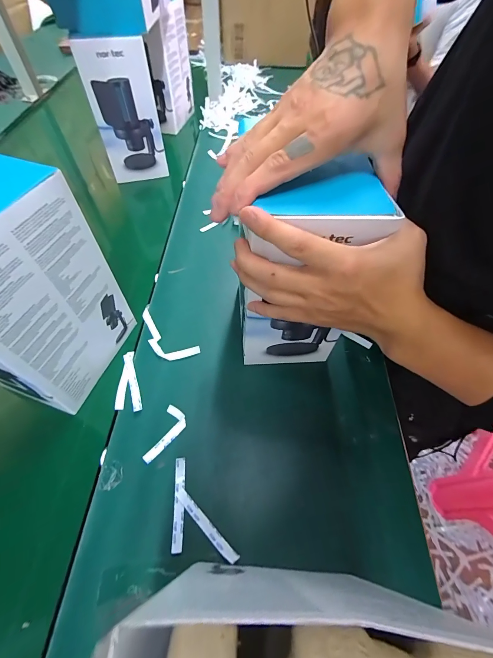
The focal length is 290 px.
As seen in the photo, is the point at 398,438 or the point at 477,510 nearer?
the point at 398,438

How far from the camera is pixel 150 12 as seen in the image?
49.3 centimetres

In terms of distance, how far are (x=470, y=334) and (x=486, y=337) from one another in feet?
0.035

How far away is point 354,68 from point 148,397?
36.4 centimetres

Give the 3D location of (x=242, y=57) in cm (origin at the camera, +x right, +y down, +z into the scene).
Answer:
(-1.5, -101.1, 110.3)

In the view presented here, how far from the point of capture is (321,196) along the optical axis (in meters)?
0.226

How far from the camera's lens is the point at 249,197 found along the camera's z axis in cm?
21.1

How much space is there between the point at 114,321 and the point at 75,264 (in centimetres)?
10.3

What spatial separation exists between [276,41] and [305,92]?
1.264m

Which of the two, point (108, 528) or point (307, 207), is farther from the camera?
point (108, 528)

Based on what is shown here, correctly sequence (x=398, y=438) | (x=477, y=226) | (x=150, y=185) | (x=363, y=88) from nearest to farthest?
(x=363, y=88) < (x=477, y=226) < (x=398, y=438) < (x=150, y=185)

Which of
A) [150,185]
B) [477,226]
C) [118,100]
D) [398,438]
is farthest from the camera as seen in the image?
[150,185]

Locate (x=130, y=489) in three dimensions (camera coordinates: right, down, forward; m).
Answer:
(-0.122, 0.169, 0.311)

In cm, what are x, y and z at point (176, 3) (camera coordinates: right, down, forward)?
(-15.7, -72.5, 66.0)

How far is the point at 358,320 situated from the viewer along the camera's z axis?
0.788ft

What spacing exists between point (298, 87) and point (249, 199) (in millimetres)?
85

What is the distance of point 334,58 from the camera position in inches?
7.84

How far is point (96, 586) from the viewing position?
26.2cm

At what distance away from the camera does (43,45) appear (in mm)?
1233

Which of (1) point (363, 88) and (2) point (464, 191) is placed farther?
(2) point (464, 191)

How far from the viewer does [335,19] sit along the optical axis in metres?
0.204

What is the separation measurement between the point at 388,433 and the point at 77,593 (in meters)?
0.345

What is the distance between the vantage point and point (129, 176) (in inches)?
25.52
